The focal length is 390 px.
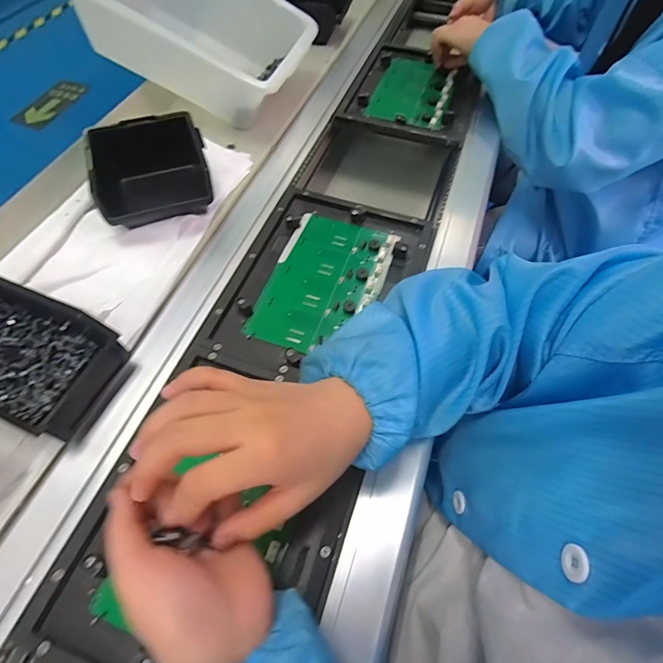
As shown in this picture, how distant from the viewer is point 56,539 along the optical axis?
30.6 cm

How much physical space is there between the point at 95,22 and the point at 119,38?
27 millimetres

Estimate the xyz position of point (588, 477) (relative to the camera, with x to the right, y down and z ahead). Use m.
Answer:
(0.162, 0.092, 0.248)

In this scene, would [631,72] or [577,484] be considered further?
[631,72]

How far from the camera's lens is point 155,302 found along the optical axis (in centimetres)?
40.3

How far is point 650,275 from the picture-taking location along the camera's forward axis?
25.1 cm

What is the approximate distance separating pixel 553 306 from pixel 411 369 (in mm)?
120

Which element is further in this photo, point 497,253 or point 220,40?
point 497,253

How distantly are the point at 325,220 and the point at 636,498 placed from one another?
39.2 cm

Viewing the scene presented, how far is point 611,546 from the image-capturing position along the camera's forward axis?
0.22 meters

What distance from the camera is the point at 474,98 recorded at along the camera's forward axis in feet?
1.91

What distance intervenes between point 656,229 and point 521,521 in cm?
61.4

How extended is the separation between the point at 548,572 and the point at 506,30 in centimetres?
63.5

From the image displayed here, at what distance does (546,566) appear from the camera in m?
0.25

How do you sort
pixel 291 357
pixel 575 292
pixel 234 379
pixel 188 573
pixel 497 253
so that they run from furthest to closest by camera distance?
pixel 497 253
pixel 291 357
pixel 575 292
pixel 234 379
pixel 188 573

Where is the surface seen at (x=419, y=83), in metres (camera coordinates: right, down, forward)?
(0.146, -0.411, 0.651)

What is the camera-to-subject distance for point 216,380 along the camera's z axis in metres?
0.24

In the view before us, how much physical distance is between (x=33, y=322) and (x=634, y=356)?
486 mm

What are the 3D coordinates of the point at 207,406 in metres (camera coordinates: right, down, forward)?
(-0.070, 0.042, 0.220)

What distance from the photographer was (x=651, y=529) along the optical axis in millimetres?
208

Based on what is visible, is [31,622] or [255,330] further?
[255,330]

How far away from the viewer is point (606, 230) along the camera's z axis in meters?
0.66

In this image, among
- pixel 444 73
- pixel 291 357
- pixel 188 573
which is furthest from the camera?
pixel 444 73
